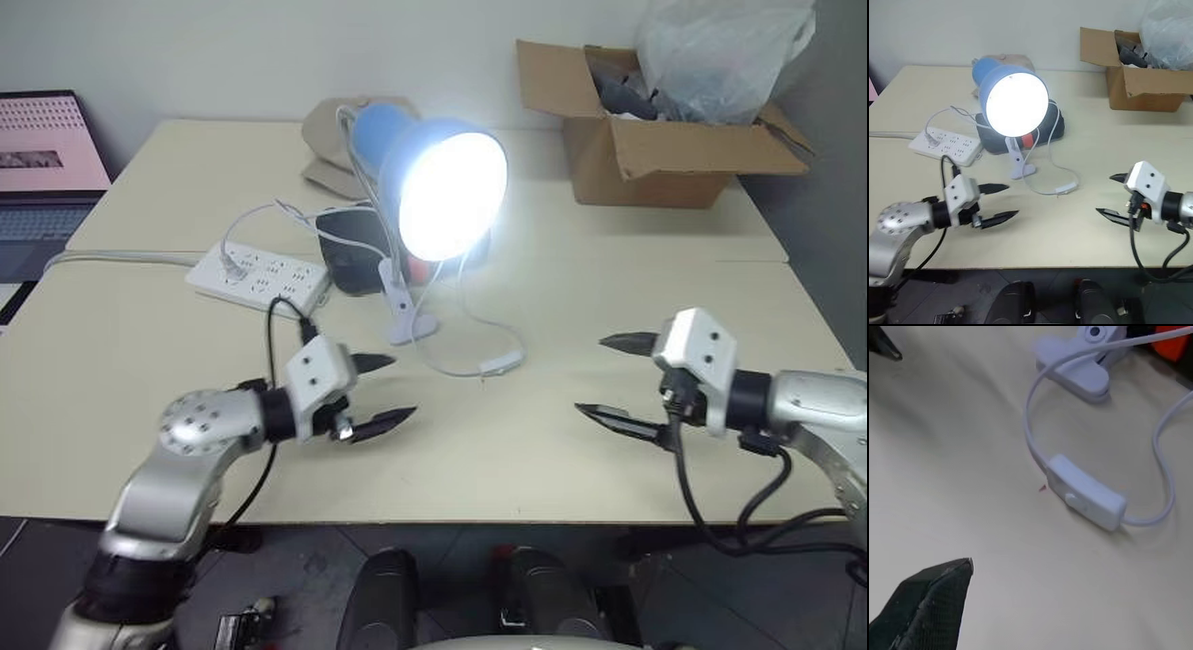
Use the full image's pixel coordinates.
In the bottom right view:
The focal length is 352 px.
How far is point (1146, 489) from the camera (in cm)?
25.8
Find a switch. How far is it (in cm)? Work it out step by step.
Position in the image: (1086, 493)
Endpoints: (1047, 468), (1121, 519)
Apparent span = sqrt((1121 - 1047)**2 + (519 - 468)**2) = 90 px
Real span ~ 6.1 cm
Depth = focal length * real span / apparent span = 352 * 6.1 / 90 = 23.9 cm
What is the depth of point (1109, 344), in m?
0.292
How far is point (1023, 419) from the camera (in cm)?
27.1
